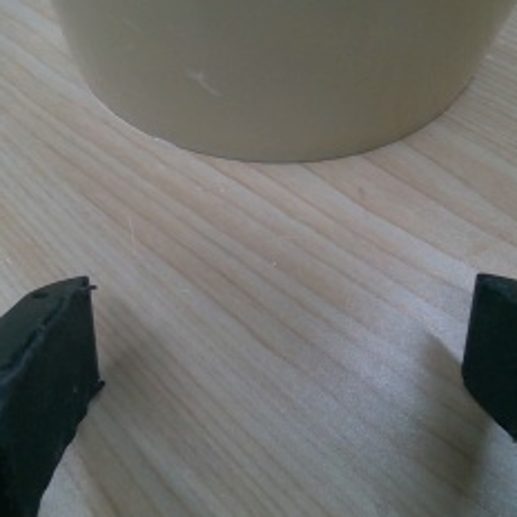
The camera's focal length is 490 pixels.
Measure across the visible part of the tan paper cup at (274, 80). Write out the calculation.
Physical span ≈ 10.4 cm
Endpoints: (88, 80), (466, 80)
Span in pixels = 466 − 88 = 378 px
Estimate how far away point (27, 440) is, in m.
0.062
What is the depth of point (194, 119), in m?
0.121
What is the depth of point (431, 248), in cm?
11.7
